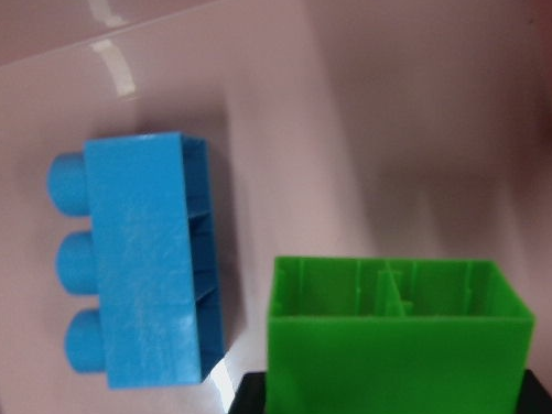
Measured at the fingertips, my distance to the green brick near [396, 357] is 4.0 cm.
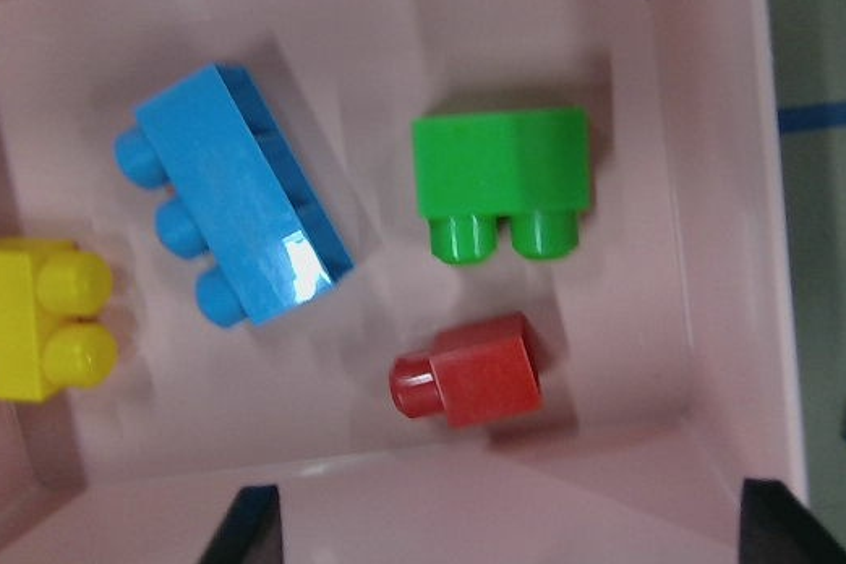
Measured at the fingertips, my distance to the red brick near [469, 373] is 13.3 cm.
